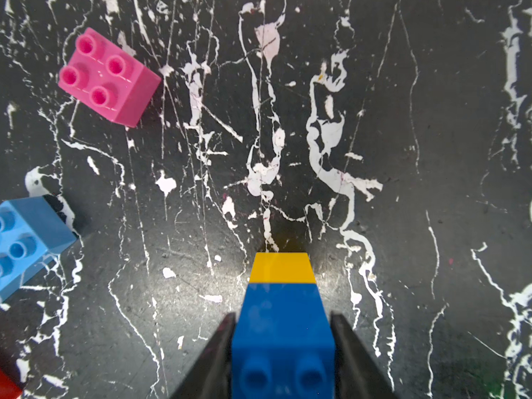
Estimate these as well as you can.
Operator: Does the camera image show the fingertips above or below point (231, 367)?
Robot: above
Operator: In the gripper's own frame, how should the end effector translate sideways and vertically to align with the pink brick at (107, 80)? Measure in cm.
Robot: left: 9.3 cm / up: 7.9 cm
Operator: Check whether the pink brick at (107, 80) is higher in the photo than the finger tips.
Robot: yes
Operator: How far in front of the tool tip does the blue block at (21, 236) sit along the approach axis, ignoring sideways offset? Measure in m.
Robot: 0.039 m
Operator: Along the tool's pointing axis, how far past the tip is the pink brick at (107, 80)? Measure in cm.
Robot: 6.9 cm
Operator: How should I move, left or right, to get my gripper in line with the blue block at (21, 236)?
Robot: left
